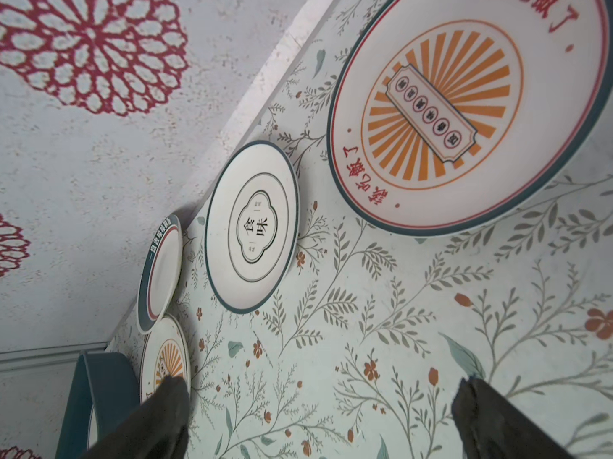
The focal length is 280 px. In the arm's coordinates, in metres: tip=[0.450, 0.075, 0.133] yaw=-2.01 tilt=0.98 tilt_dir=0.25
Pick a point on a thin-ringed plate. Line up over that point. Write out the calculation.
Thin-ringed plate: pixel (478, 77)
Spot straight below the gripper: (451, 351)
Gap right in the image ≈ 0.037 m
Gap up in the image ≈ 0.161 m
Image right, in the arm's axes = (cos(yaw), sin(yaw)) = (cos(-2.01), sin(-2.01)) = (-0.425, -0.905)
Image up, in the arm's axes = (-sin(yaw), cos(yaw)) = (0.905, -0.425)
Move = gap right × image right + gap up × image up = 0.037 × (-0.425, -0.905) + 0.161 × (0.905, -0.425) = (0.130, -0.102) m
New position = tip + move = (0.450, 0.075) + (0.130, -0.102) = (0.580, -0.027) m
Length of the move = √(0.130² + (-0.102)²) = 0.165 m
Already lined up (within 0.02 m)? 0.165 ≥ 0.02, so no
